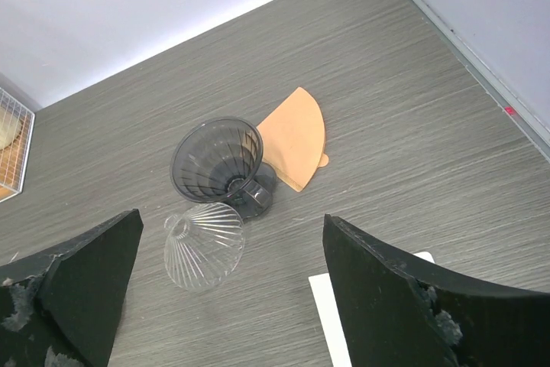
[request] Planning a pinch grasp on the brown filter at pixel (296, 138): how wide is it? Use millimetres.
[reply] 89
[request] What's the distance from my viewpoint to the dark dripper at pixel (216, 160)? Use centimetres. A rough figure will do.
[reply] 40
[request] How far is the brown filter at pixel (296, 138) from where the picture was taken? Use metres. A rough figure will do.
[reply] 0.42
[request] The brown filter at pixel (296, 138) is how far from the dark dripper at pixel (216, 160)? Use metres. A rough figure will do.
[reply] 0.11
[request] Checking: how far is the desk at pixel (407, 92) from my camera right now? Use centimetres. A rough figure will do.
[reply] 40
